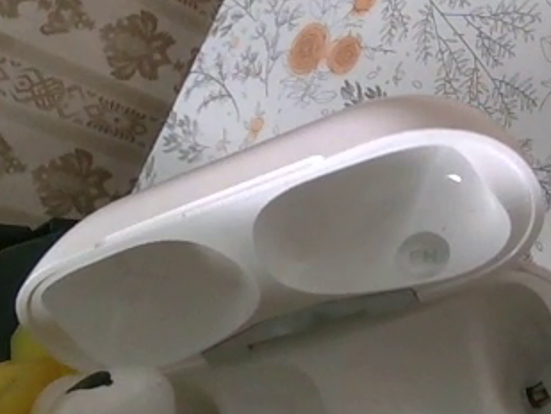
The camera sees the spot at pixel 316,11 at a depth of 49 centimetres.
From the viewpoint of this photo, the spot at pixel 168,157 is 59 centimetres away.
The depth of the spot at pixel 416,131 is 6 centimetres.
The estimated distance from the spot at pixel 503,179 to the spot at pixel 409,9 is 38 centimetres.
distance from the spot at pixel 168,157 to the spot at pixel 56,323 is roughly 51 centimetres
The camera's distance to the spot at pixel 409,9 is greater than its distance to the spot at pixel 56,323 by 33 centimetres.
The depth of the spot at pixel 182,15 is 67 centimetres.
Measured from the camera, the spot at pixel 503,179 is 6 centimetres away.
